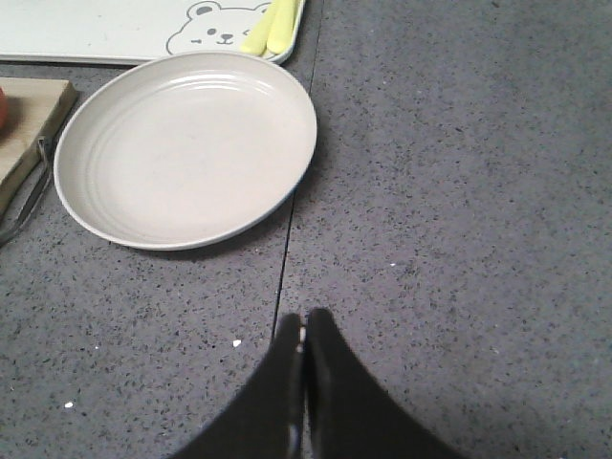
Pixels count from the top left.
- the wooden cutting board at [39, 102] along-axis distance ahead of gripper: 31.7 cm
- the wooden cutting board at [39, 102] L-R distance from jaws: 23.1 cm to the left
